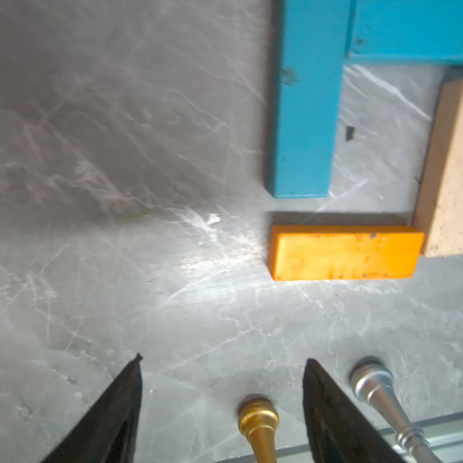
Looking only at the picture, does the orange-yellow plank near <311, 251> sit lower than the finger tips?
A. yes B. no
B.

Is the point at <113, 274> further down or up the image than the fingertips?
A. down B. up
B.

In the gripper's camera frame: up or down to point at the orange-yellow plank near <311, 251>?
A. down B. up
B.

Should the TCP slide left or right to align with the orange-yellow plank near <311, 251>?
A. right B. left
A.

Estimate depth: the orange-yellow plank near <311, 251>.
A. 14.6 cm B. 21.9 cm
A.

